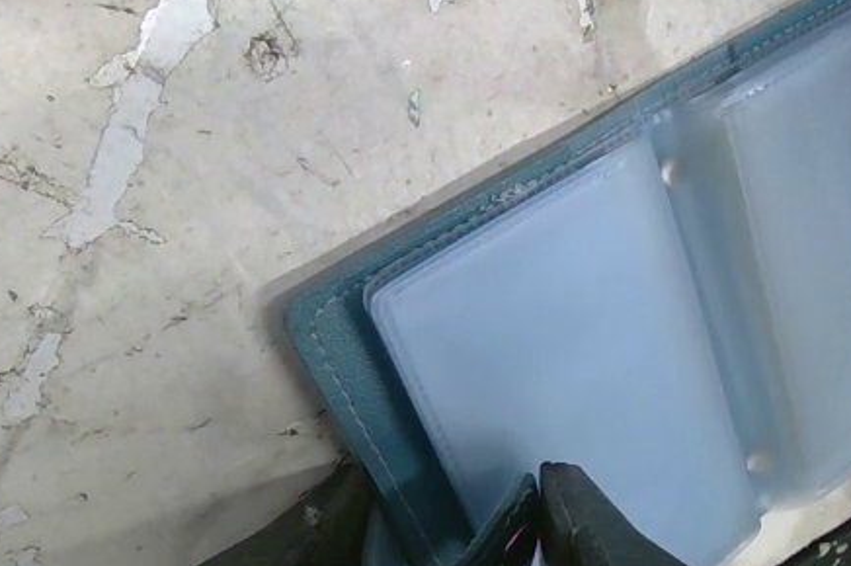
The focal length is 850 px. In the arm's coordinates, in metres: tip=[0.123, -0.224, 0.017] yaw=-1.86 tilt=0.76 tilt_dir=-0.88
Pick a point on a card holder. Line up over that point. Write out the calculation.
Card holder: pixel (678, 315)
Going straight down, the gripper lands at: (452, 480)
Gap right in the image ≈ 0.049 m
Gap up in the image ≈ 0.025 m
Image right, in the arm's axes = (cos(yaw), sin(yaw)) = (cos(-1.86), sin(-1.86)) = (-0.285, -0.958)
Image up, in the arm's axes = (-sin(yaw), cos(yaw)) = (0.958, -0.285)
Move = gap right * image right + gap up * image up = 0.049 * (-0.285, -0.958) + 0.025 * (0.958, -0.285) = (0.010, -0.054) m
Target = tip + move = (0.123, -0.224) + (0.010, -0.054) = (0.133, -0.278) m
Distance to move = sqrt(0.010^2 + (-0.054)^2) = 0.055 m
Lined up before the move (within 0.02 m)? 0.055 >= 0.02, so no
